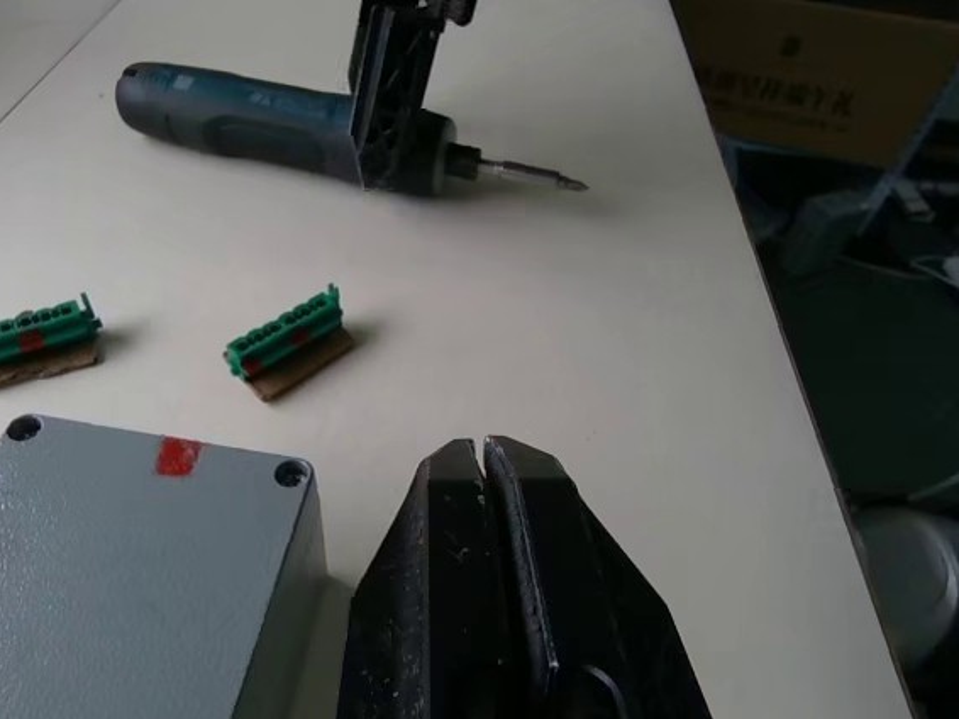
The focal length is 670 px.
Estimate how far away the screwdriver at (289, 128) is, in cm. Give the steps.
Actual size ≈ 23.0 cm
Opposite edges: (116, 96), (583, 183)
Size in the image = √((583 - 116)² + (183 - 96)²) = 475 px
Depth = focal length × actual size / size in the image = 670 × 23.0 / 475 = 32.4 cm
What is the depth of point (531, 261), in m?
0.291
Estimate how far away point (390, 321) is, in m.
0.266
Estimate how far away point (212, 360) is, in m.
0.251
